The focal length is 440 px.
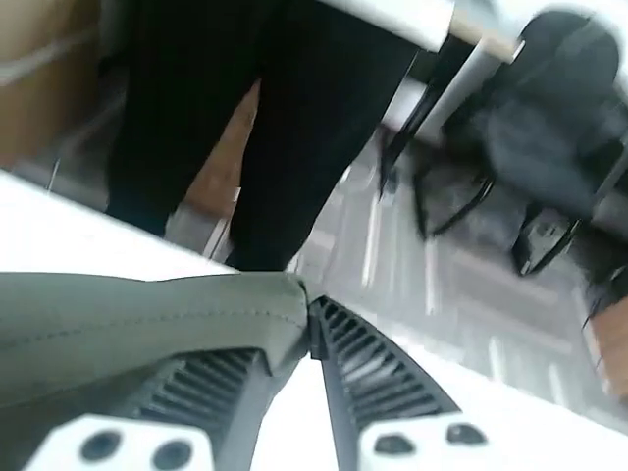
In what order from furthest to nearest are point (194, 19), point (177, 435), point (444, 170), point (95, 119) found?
point (444, 170)
point (95, 119)
point (194, 19)
point (177, 435)

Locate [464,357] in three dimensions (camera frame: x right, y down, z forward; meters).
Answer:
(0.411, 0.357, 1.300)

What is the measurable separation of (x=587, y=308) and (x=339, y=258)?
3.503 ft

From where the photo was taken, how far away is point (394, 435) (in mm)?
76

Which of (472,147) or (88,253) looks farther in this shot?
(472,147)

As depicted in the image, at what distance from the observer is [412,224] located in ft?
5.329

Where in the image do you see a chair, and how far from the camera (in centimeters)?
[549,128], 154.3 centimeters

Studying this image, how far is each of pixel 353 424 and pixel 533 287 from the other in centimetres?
177.6

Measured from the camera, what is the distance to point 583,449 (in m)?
0.329

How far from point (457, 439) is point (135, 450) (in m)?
0.052

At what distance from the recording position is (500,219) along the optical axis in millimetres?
1848

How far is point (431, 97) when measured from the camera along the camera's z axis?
5.061 ft

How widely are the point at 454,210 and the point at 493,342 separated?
1.891 feet

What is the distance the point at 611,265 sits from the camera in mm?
1903

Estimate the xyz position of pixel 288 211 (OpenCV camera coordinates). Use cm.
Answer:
(-6.2, -4.3, 77.3)

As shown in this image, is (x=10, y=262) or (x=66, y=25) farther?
(x=66, y=25)

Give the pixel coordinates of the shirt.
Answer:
(137,318)

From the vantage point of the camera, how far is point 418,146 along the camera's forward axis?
181.3 centimetres

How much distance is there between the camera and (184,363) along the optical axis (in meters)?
0.099
